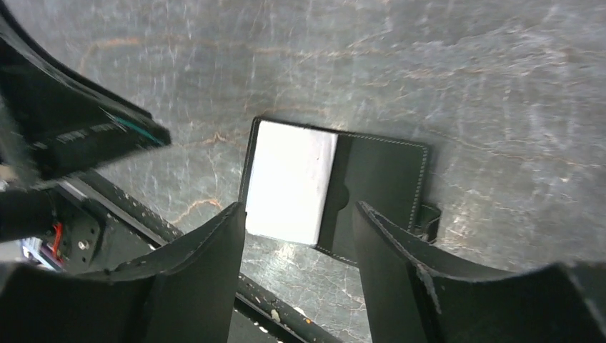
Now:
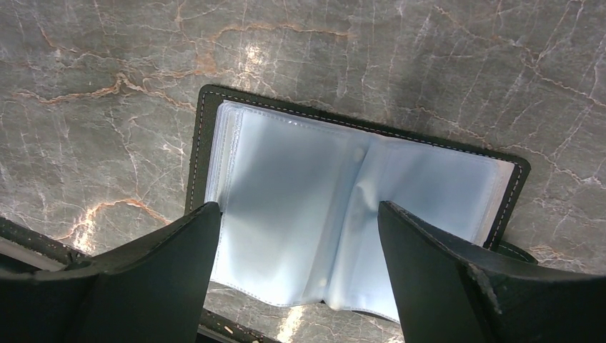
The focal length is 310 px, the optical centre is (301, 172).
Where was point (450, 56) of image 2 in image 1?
[377, 119]
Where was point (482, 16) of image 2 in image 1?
[391, 98]
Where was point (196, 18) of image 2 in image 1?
[253, 105]
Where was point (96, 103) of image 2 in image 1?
[203, 147]
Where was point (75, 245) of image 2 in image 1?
[179, 227]
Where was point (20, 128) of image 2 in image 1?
[167, 160]
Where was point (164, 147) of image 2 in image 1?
[232, 170]
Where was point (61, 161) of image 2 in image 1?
[182, 178]
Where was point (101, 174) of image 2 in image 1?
[199, 185]
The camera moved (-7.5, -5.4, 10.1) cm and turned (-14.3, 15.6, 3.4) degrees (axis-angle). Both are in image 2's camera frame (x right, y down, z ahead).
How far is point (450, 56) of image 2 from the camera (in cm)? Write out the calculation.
In image 1: (377, 119)
Lens distortion: small
With the camera's turn undone = (377, 119) rotated by (14.3, -15.6, -3.4) degrees = (287, 34)
Disparity in x = 287 - 450 = -163 px
Pixels from centre = 287 - 301 = -14 px
Depth = (focal length · move right - pixels from centre · move ahead) / disparity = (310 · (-7.5) - (-14) · 10.1) / (-163) = (-2325 - (-141.4)) / (-163) = -2183.6 / (-163) = 13.4 cm
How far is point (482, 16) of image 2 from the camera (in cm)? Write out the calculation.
In image 1: (391, 98)
Lens distortion: small
With the camera's turn undone = (391, 98) rotated by (14.3, -15.6, -3.4) degrees = (301, 11)
Disparity in x = 301 - 482 = -181 px
Pixels from centre = 301 - 301 = 0 px
Depth = (focal length · move right - pixels from centre · move ahead) / disparity = (310 · (-7.5) - 0 · 10.1) / (-181) = (-2325 - 0) / (-181) = -2325 / (-181) = 12.8 cm
